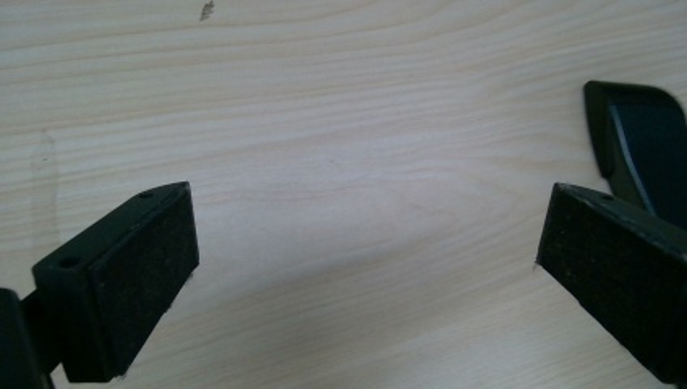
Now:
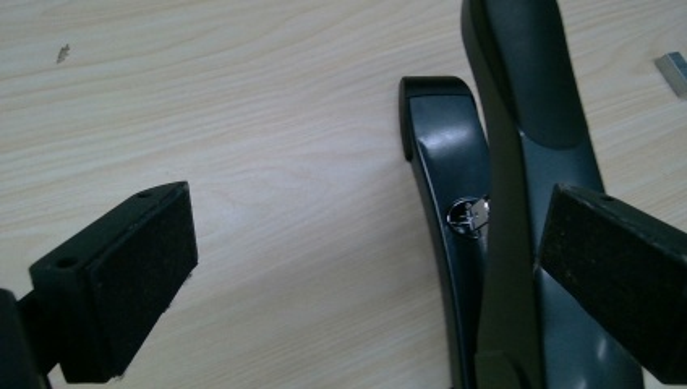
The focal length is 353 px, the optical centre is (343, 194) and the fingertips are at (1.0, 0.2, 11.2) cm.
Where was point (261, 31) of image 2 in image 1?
[426, 11]
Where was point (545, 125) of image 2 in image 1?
out of view
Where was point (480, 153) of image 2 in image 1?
out of view
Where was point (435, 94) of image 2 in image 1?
[640, 104]
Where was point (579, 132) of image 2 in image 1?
out of view
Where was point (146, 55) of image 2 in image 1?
[300, 23]
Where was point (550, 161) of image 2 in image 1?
out of view
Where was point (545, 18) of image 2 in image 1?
out of view
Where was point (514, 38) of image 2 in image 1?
out of view
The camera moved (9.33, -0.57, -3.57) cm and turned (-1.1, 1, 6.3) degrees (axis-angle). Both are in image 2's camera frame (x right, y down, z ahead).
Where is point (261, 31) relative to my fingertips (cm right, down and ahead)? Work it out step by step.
Same point in image 1: (426, 11)
Lens distortion: small
With the camera's turn undone = (426, 11) rotated by (1.1, -1, -6.3) degrees = (399, -5)
Disparity in x = 399 - 261 = 138 px
Pixels from centre = 399 - 343 = 56 px
Depth = (focal length * move right - pixels from centre * move ahead) / disparity = (353 * 9.33 - 56 * (-3.57)) / 138 = (3293.49 - (-199.92)) / 138 = 3493.41 / 138 = 25.3 cm
Right of the camera = (x - centre x) * depth / focal length = (261 - 343) * 25.3 / 353 = -5.9 cm
Down from the camera = (y - centre y) * depth / focal length = (31 - 194) * 25.3 / 353 = -11.7 cm
From the fingertips = (right, down, depth) - fingertips = (-5.9, -11.7, 25.3) - (1.0, 0.2, 11.2) = (-6.9, -11.9, 14.1) cm
If I closed now, would that point be between the fingertips? no
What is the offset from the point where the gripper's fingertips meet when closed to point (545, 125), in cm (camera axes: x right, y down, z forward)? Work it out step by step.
Same point in image 1: out of view, so can't triangulate
Depth: about 12.2 cm
Right of the camera = (x - centre x) * depth / focal length = (545 - 343) * 12.2 / 353 = 7.0 cm
Down from the camera = (y - centre y) * depth / focal length = (125 - 194) * 12.2 / 353 = -2.4 cm
From the fingertips = (right, down, depth) - fingertips = (7.0, -2.4, 12.2) - (1.0, 0.2, 11.2) = (6.0, -2.6, 1.0) cm
If I closed now, would that point be between the fingertips? no
